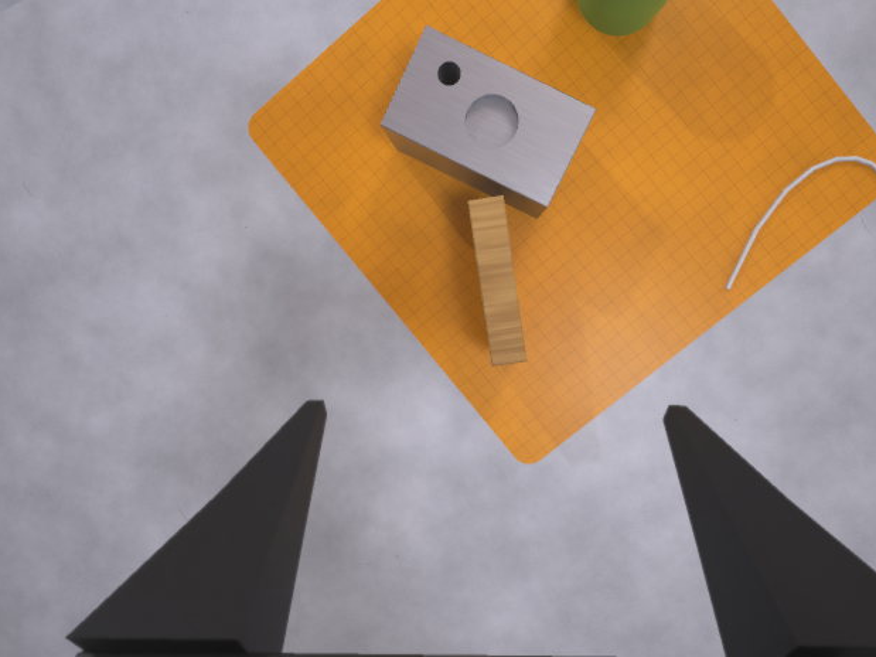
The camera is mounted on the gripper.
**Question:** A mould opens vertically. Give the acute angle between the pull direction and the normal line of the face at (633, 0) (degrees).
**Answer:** 89°

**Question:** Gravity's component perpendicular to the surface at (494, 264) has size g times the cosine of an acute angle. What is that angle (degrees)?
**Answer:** 0°

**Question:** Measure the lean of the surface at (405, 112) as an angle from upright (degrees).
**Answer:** 90°

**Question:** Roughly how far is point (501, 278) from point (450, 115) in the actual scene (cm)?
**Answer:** 10 cm

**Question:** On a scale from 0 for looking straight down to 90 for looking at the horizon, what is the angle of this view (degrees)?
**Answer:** 7°

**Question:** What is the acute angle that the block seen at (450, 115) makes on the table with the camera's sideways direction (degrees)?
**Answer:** 26°

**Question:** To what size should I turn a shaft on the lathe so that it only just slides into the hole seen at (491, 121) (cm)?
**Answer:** 3 cm

